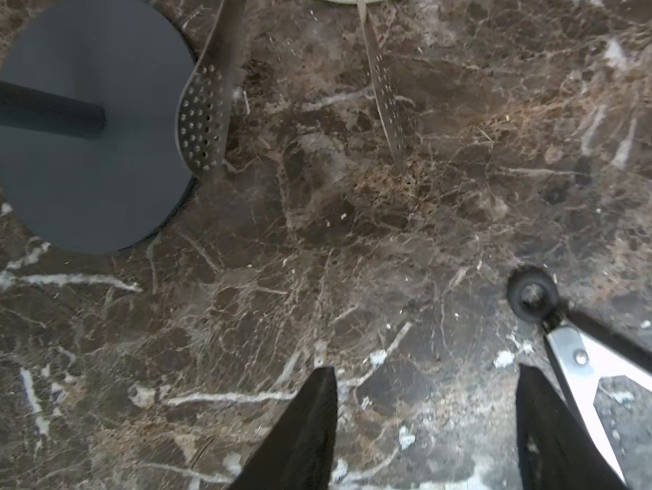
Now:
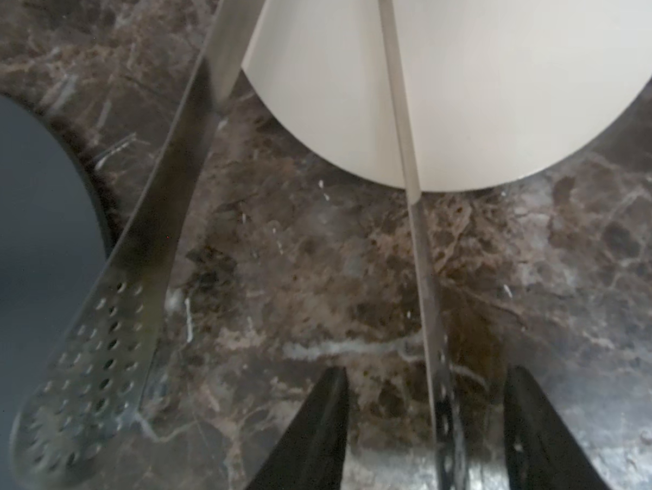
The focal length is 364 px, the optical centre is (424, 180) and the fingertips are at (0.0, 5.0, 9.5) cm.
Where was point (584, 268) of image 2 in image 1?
[459, 29]
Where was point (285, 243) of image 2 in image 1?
[295, 49]
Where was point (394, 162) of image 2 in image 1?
out of view
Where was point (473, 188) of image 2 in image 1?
out of view
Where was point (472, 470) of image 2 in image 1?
[410, 148]
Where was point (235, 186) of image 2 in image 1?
[264, 22]
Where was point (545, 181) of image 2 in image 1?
out of view
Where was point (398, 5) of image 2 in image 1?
out of view
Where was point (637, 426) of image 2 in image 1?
[495, 107]
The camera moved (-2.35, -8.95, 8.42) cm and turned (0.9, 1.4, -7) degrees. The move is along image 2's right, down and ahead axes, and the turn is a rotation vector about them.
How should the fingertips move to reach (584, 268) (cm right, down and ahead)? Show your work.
Match in image 1: (459, 29)
Lens distortion: small, but non-square pixels can throw off triangulation
Depth by eye ≈ 10.2 cm
Right of the camera ≈ 4.5 cm
Down from the camera ≈ 2.3 cm
Offset = (right, down, depth) − fingertips = (4.5, 2.3, 10.2) − (0.0, 5.0, 9.5) = (4.5, -2.7, 0.7) cm
Would the fingertips close on that exact spot? no
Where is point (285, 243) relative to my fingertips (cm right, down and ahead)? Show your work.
Match in image 1: (295, 49)
Lens distortion: small, but non-square pixels can throw off triangulation
Depth by eye ≈ 11.1 cm
Right of the camera = (x − centre x) × depth ÷ focal length = (285 − 424) × 11.1 ÷ 364 = -4.2 cm
Down from the camera = (y − centre y) × depth ÷ focal length = (243 − 180) × 11.1 ÷ 364 = 1.9 cm
Offset = (right, down, depth) − fingertips = (-4.2, 1.9, 11.1) − (0.0, 5.0, 9.5) = (-4.2, -3.1, 1.6) cm
Would the fingertips close on that exact spot? no
